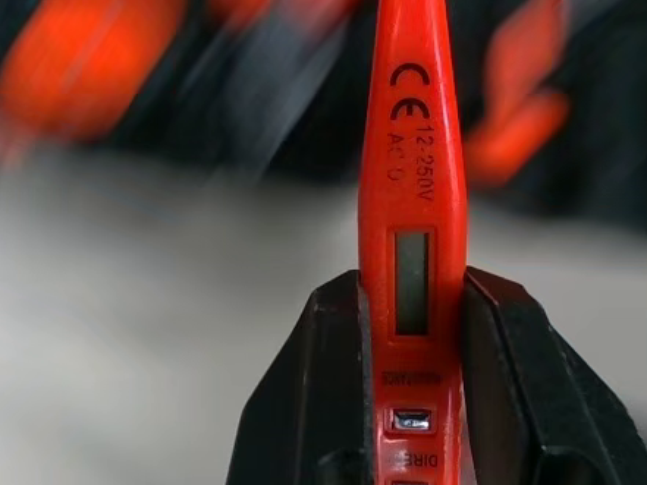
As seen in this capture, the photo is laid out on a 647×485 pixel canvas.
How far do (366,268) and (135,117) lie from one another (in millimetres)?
109

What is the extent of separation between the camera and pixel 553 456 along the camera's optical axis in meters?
0.058

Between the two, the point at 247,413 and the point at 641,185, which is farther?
the point at 641,185

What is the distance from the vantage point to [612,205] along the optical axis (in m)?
0.149

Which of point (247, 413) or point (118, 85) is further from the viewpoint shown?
point (118, 85)

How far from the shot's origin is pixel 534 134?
15.8 centimetres

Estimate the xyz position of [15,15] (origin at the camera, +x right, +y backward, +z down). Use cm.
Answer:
(-9.6, -18.6, -7.1)

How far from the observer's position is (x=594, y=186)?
15.2 cm

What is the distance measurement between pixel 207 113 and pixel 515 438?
13.2 centimetres

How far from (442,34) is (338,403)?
0.184ft

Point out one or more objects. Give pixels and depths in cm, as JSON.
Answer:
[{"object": "slim all-orange tester screwdriver", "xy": [404, 198], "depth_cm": 8.6}]

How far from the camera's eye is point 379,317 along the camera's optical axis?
9.2 centimetres

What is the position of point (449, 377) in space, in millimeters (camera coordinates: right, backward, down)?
(21, -93, 22)

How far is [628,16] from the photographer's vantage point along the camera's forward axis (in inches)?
6.37

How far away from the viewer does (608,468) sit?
0.056m

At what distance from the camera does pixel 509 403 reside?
64 millimetres

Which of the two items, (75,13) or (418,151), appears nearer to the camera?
(418,151)

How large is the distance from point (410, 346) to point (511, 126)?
9.2 cm
